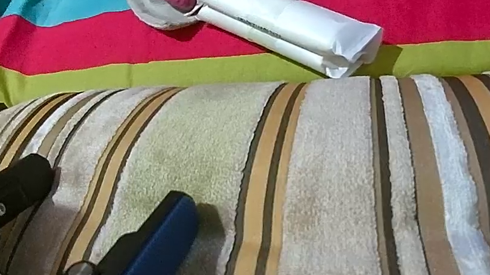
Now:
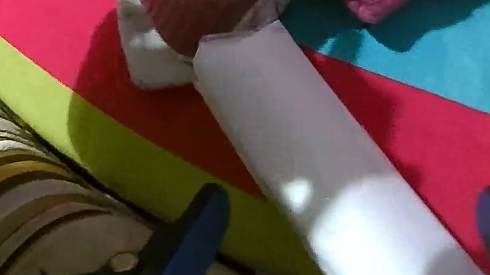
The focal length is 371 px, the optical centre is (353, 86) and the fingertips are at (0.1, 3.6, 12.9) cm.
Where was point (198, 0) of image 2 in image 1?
out of view
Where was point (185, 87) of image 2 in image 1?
[194, 23]
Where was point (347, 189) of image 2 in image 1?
[285, 7]
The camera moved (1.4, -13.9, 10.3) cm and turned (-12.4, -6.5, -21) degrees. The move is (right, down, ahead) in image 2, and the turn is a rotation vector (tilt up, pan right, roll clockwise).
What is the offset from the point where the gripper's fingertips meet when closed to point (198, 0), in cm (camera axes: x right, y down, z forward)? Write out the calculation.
Same point in image 1: out of view, so can't triangulate
Depth ~ 13.4 cm
Right of the camera ~ -6.1 cm
Down from the camera ~ -3.4 cm
From the fingertips = (right, down, depth) - fingertips = (-6.1, -3.4, 13.4) - (0.1, 3.6, 12.9) = (-6.2, -7.0, 0.5) cm
Between the fingers? no
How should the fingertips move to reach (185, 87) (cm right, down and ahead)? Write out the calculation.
Same point in image 1: (194, 23)
Lens distortion: significant, but it mostly cancels in the depth
With the camera's turn undone = (194, 23) rotated by (12.4, 6.5, 21) degrees = (280, -107)
Disparity in y = -107 - 87 = -194 px
Pixels from centre = -107 - 86 = -193 px
Depth = (focal length * move down - pixels from centre * move ahead) / disparity = (371 * (-13.9) - (-193) * 10.3) / (-194) = (-5156.9 - (-1987.9)) / (-194) = -3169 / (-194) = 16.3 cm
Right of the camera ~ -8.0 cm
Down from the camera ~ 0.1 cm
From the fingertips = (right, down, depth) - fingertips = (-8.0, 0.1, 16.3) - (0.1, 3.6, 12.9) = (-8.1, -3.5, 3.4) cm
Between the fingers? no
